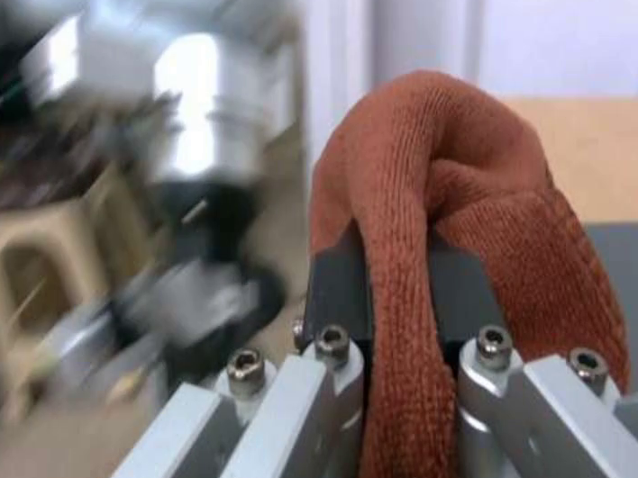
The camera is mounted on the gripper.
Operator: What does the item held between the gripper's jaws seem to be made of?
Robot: It seems to be made of soft, ribbed fabric.
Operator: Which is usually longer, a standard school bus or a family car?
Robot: A standard school bus
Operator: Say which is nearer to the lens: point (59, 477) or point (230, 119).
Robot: point (230, 119)
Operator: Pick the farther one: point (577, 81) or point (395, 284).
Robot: point (577, 81)
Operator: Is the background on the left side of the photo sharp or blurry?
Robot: It is very blurry.
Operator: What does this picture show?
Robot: A robotic gripper holds a bunched-up reddish-brown cloth, with a blurry robot arm and other items in the background.
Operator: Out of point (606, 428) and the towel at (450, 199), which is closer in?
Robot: point (606, 428)
